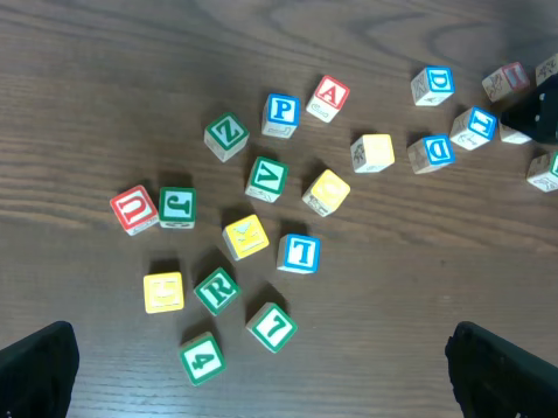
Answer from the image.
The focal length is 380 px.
From the wrist camera, does the plain wooden cube near (x=371, y=152) show up left or right of the gripper?
=> right
Should you shift left or right to be lined up with the yellow-topped cube near (x=245, y=235)?
=> left
The gripper needs to line up with the green-lettered cube near (x=271, y=325); what side-to-side move does that take? (Unit: cm)
=> right by 1.0 cm
The plain wooden cube near (x=371, y=152): still ahead of the fingertips after they advance 10 cm in the direction they face? Reply YES or NO.
=> YES
